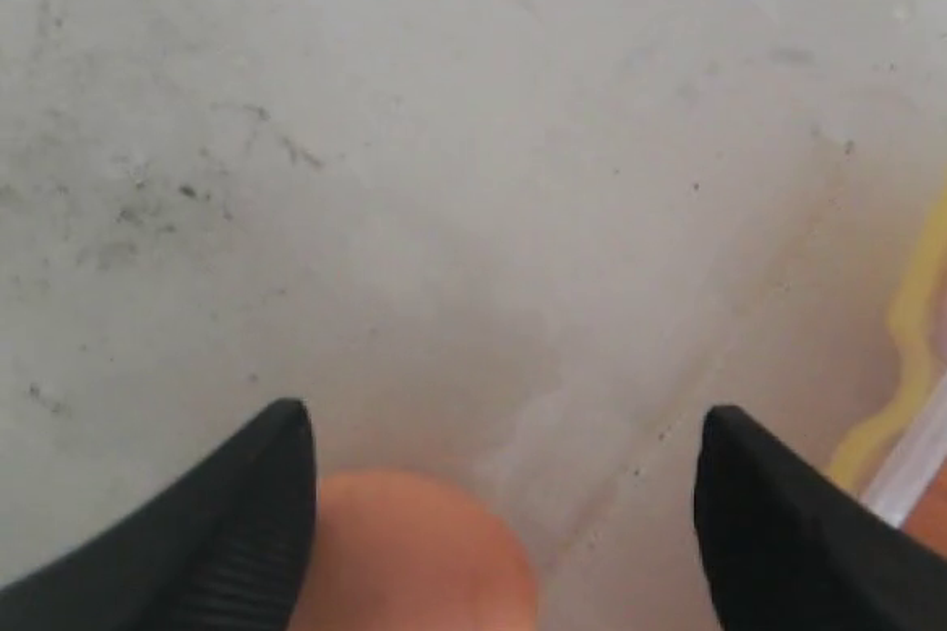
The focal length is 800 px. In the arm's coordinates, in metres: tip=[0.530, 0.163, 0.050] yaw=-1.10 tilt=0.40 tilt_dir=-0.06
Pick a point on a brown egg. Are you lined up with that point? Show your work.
Brown egg: pixel (419, 579)
Going straight down, the gripper lands at: (462, 398)
Offset right in the image ≈ -0.014 m
Offset up in the image ≈ -0.016 m
Image right, in the arm's axes = (cos(yaw), sin(yaw)) = (cos(-1.10), sin(-1.10)) = (0.454, -0.891)
Image up, in the arm's axes = (-sin(yaw), cos(yaw)) = (0.891, 0.454)
Move = offset right × image right + offset up × image up = -0.014 × (0.454, -0.891) + (-0.016) × (0.891, 0.454) = (-0.021, 0.005) m
Goal = tip + move = (0.530, 0.163) + (-0.021, 0.005) = (0.509, 0.168) m
Length of the move = √((-0.021)² + 0.005²) = 0.022 m
Lined up (within 0.02 m)? 0.022 ≥ 0.02, so no
